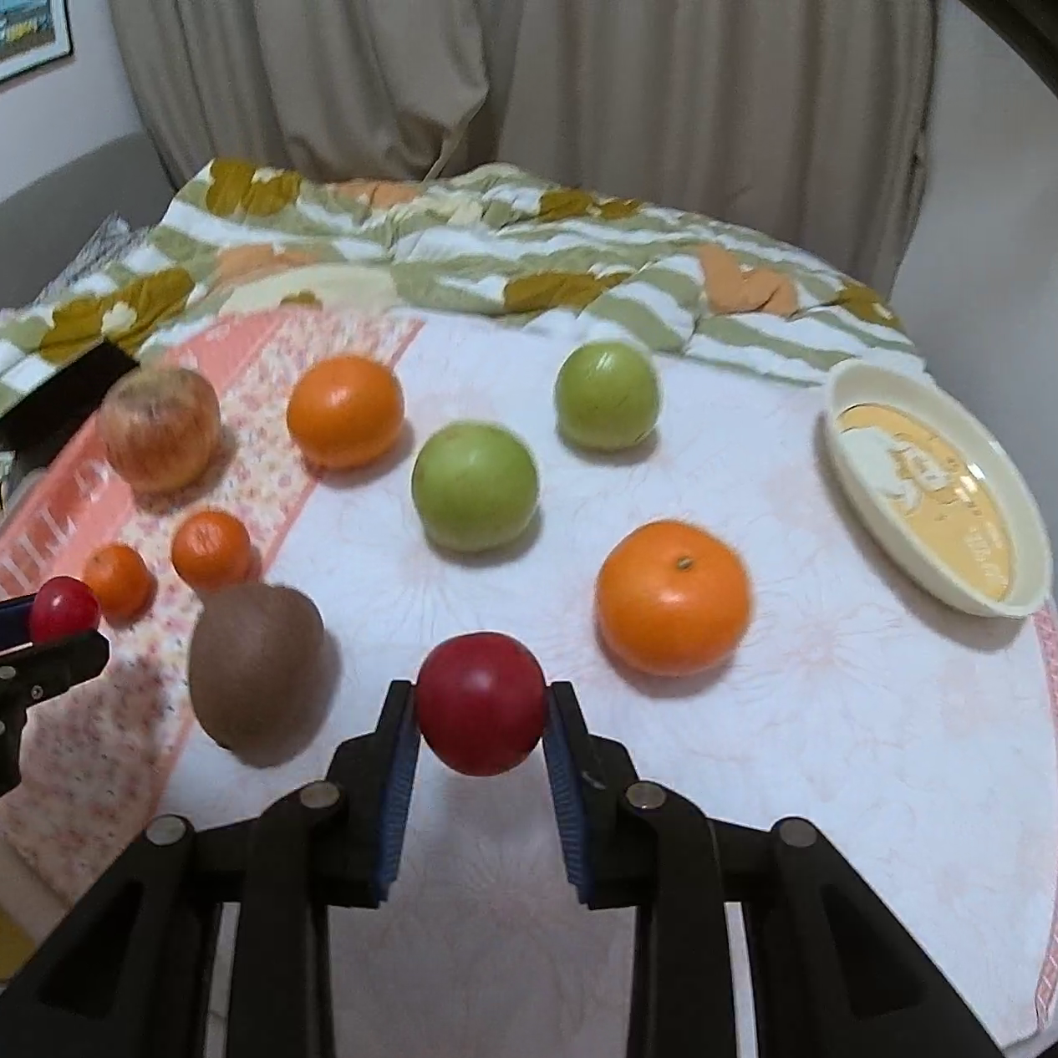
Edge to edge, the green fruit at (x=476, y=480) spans 4.9 centimeters.
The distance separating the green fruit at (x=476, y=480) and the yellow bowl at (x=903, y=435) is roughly 30.8 centimeters.
